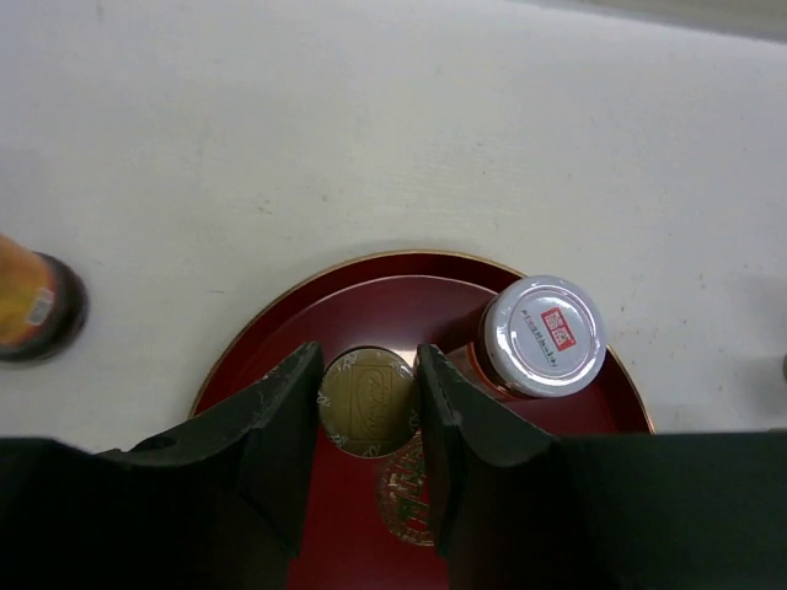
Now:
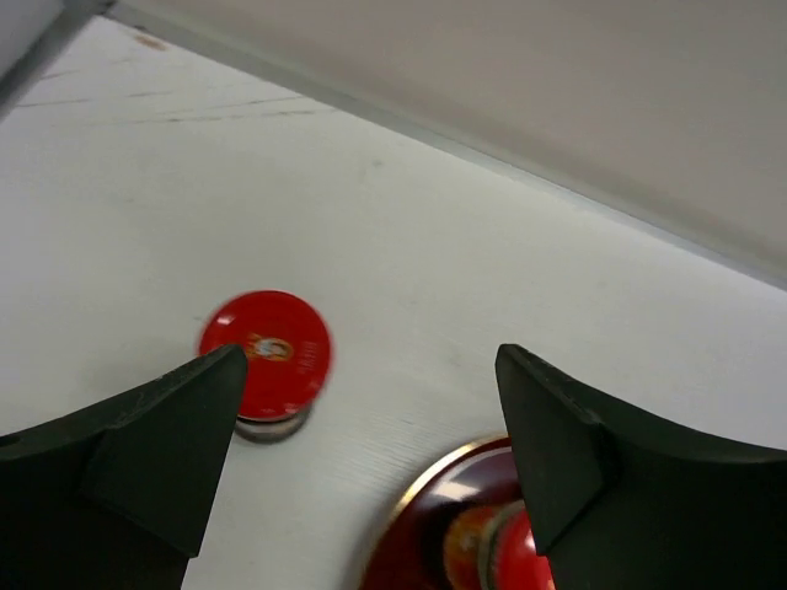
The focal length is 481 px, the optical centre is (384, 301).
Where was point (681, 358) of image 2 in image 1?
[563, 139]
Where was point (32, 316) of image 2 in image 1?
out of view
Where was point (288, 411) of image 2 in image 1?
moved
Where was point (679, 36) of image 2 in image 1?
out of view
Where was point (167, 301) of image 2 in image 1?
out of view
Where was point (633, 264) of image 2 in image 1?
[492, 40]
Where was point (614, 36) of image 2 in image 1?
out of view
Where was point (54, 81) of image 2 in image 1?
out of view
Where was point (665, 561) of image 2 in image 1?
on the gripper
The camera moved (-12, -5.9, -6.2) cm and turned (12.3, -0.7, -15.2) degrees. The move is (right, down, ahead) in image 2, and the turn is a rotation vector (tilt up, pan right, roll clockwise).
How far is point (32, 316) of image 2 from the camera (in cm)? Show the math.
Same point in image 1: out of view, so can't triangulate
Depth by eye ≈ 34.3 cm
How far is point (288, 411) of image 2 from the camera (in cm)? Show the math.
Same point in image 1: it moved, so can't triangulate
Depth by eye ≈ 23.0 cm
